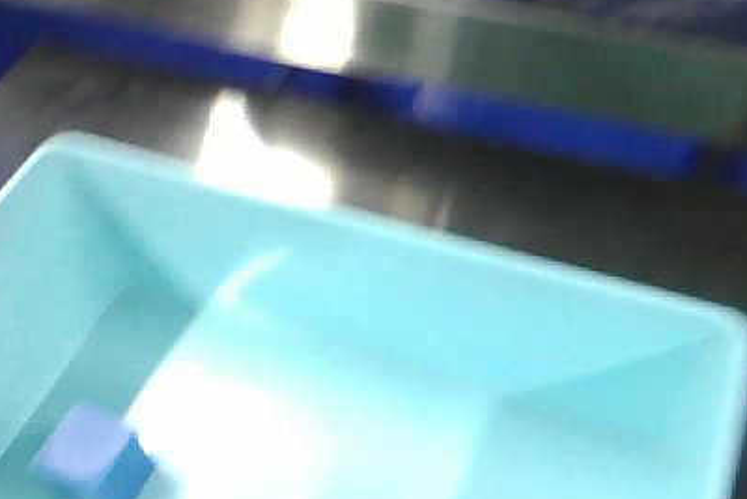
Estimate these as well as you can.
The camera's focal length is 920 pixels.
will need to grip the blue cube, how wide is it
Report lengths in centimetres. Reply in plain English.

The true width of the blue cube is 4.6 cm.

